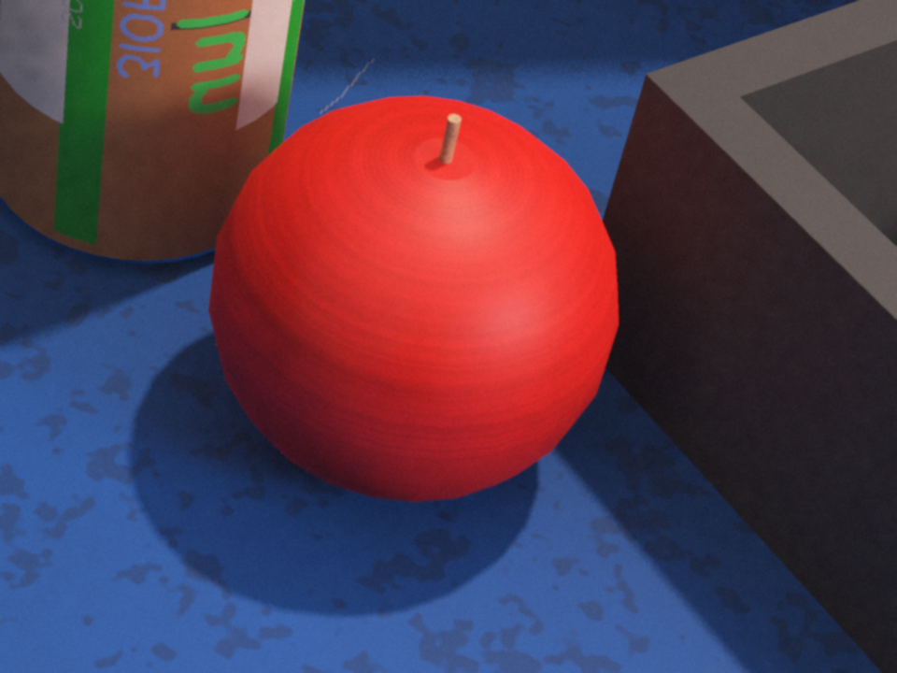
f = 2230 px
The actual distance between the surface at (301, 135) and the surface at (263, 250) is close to 29 millimetres.
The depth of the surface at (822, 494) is 448 millimetres.
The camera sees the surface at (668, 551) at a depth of 464 millimetres.
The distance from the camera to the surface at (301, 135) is 437 millimetres.
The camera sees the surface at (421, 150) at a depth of 422 millimetres.
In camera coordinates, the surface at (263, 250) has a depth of 420 millimetres.
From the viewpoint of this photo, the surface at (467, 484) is 434 millimetres away.
